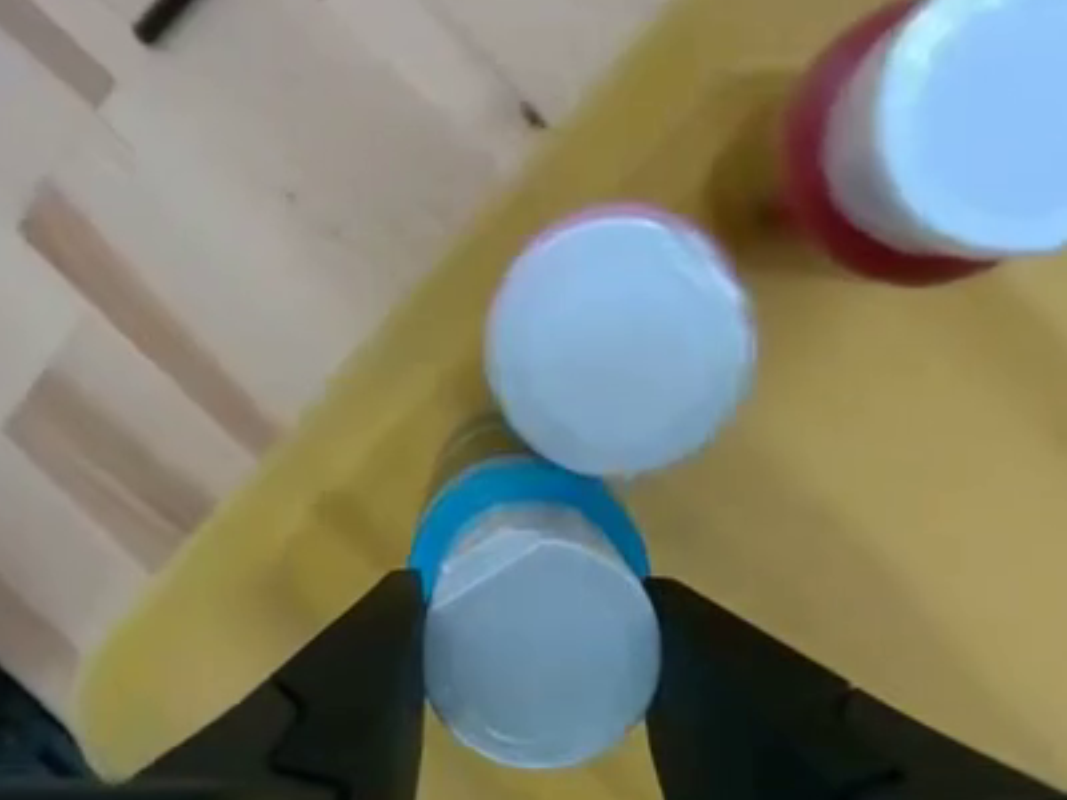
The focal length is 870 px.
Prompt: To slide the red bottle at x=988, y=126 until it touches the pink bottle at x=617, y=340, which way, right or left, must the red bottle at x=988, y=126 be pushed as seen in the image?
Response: left

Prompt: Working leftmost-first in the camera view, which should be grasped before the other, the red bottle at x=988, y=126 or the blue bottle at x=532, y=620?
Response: the blue bottle

